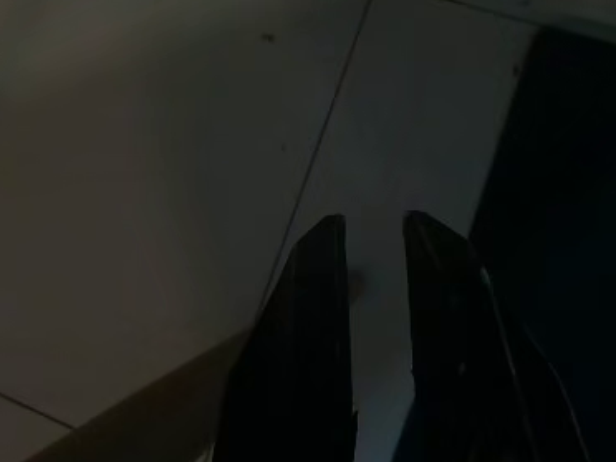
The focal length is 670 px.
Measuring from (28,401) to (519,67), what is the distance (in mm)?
727

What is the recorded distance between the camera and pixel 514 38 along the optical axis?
768 millimetres

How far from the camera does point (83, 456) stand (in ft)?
1.001

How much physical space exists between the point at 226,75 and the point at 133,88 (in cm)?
12.4

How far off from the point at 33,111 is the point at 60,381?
348mm

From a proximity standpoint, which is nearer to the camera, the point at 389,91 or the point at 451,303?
the point at 451,303

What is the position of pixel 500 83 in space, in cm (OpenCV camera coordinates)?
(22.8, -17.4, 76.5)

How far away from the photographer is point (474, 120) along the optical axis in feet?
2.518

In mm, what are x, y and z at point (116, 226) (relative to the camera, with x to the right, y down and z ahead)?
(-240, -8, 848)

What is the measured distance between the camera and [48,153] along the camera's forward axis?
869 millimetres

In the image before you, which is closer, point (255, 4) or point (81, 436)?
point (81, 436)

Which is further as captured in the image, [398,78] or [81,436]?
[398,78]

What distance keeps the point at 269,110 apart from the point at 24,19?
369 mm

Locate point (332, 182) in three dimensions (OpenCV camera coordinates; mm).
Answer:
(29, -59, 798)

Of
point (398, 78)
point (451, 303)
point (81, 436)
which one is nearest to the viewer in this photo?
point (451, 303)

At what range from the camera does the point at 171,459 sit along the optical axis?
34.2 cm

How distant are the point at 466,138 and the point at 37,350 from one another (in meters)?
0.592

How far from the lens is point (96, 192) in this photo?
0.854m

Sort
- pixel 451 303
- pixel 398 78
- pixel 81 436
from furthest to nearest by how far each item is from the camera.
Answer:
pixel 398 78
pixel 81 436
pixel 451 303

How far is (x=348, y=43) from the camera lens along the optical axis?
2.649ft

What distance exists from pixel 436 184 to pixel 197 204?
292 millimetres

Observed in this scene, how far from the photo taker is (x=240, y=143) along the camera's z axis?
82.4 cm

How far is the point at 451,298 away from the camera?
0.281 feet
